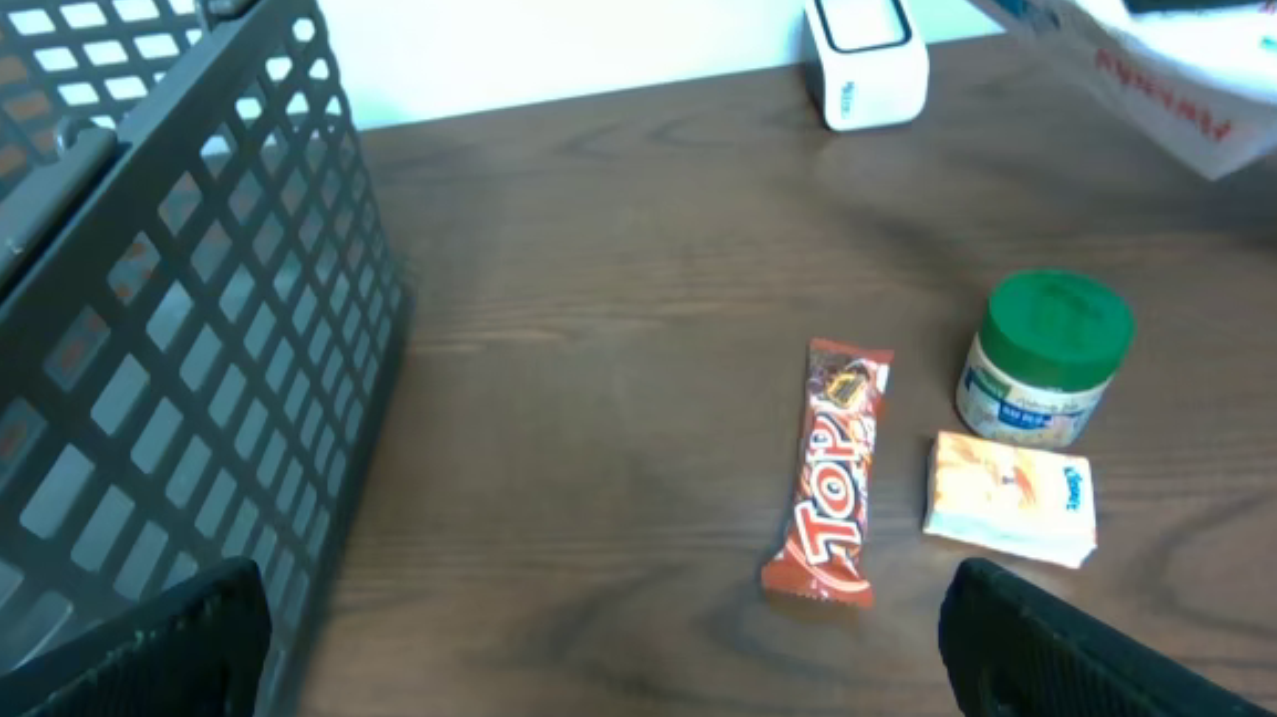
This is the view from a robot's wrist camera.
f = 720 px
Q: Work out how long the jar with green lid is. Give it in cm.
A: 9.7 centimetres
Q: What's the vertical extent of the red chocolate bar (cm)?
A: 2.4 centimetres
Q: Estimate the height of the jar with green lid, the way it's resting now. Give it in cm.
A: 8.5 centimetres
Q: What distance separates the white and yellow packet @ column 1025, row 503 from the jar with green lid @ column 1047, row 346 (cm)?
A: 7.9 centimetres
